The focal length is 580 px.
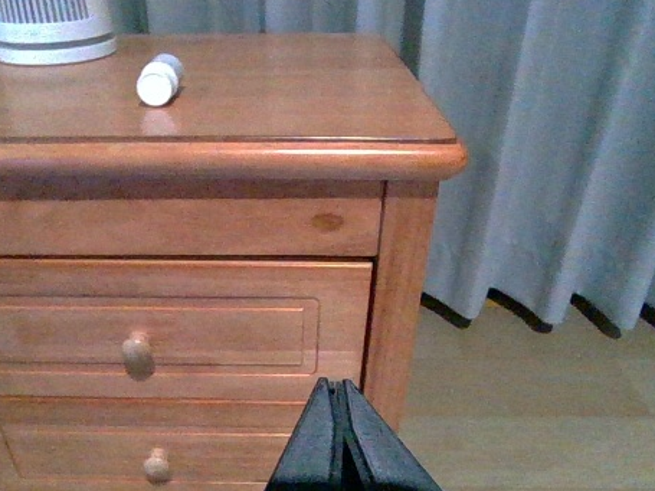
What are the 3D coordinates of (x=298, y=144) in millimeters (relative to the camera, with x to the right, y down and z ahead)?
(-20, -68, 390)

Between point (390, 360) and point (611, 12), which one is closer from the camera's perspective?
point (390, 360)

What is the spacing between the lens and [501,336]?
1001 millimetres

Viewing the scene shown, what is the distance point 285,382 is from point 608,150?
626mm

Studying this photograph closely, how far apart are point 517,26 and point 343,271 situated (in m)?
0.49

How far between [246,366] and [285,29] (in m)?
0.49

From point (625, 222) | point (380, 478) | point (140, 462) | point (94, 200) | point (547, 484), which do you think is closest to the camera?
point (380, 478)

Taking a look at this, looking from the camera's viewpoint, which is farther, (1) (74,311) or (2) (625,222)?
(2) (625,222)

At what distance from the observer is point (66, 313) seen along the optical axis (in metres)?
0.46

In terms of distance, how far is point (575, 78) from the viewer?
857 millimetres

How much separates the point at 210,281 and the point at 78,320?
0.403ft

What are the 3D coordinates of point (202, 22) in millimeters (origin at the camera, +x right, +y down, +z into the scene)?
(-174, -308, 794)

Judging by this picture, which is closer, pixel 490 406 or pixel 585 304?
pixel 490 406

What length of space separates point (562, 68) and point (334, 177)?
0.59 metres

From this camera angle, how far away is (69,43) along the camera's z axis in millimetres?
586

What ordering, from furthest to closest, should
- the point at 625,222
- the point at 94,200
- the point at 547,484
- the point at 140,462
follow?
the point at 625,222 → the point at 547,484 → the point at 140,462 → the point at 94,200

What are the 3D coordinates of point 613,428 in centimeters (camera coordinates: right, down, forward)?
(41.1, 26.4, 84.1)

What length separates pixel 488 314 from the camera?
1.05m

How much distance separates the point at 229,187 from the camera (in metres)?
0.41

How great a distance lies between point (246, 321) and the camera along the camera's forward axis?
1.544 ft

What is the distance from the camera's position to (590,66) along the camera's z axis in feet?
2.76

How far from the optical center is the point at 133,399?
0.51 meters

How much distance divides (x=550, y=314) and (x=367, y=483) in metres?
1.01
